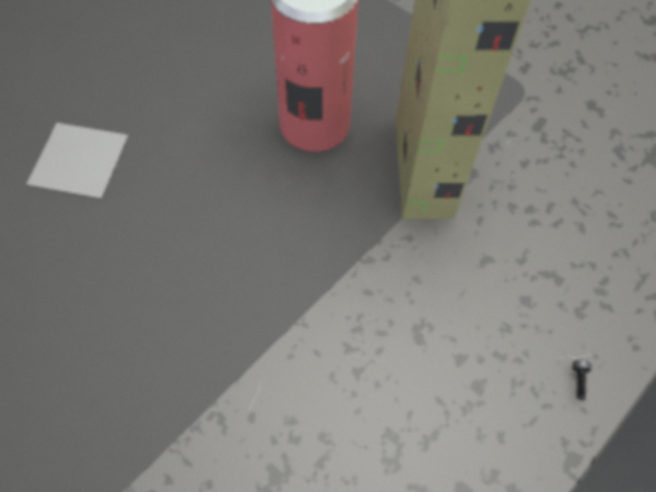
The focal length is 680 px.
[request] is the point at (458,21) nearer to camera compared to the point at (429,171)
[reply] yes
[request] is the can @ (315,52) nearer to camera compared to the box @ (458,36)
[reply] no
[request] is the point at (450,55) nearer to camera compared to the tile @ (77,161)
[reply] yes
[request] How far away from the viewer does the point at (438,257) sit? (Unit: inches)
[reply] 18.5 in
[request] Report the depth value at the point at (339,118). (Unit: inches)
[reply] 19.0 in
